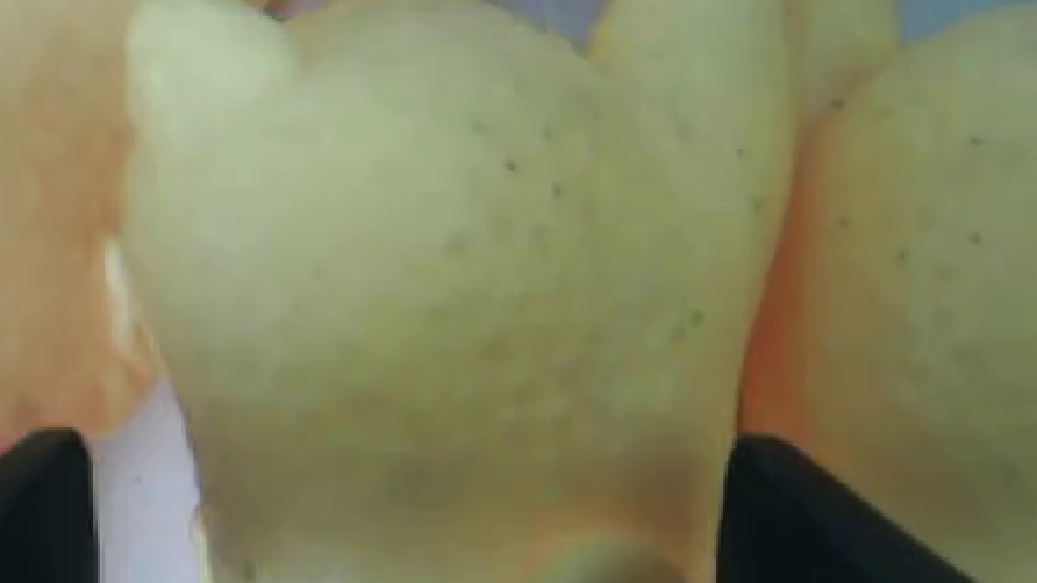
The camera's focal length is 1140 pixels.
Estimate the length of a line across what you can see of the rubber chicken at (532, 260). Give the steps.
Physical size ~ 7.6 cm
Edge pixels: (129, 260), (770, 260)
Apparent size = 770 - 129 = 641 px
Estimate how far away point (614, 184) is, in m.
0.125
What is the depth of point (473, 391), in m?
0.118
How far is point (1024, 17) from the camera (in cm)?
13.7
